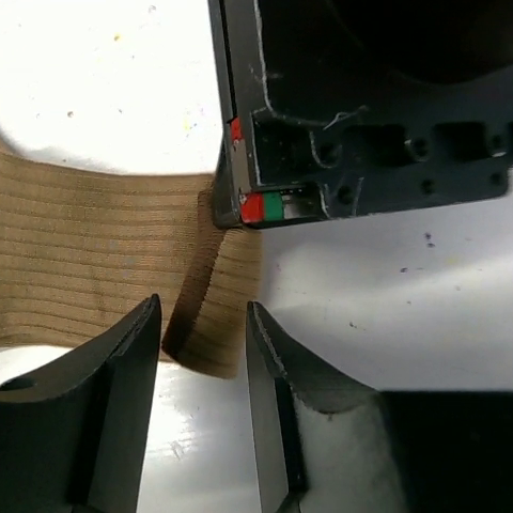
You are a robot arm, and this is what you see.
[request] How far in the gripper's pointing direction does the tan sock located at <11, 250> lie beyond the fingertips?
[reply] 3.8 cm
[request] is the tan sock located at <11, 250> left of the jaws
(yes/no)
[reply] yes
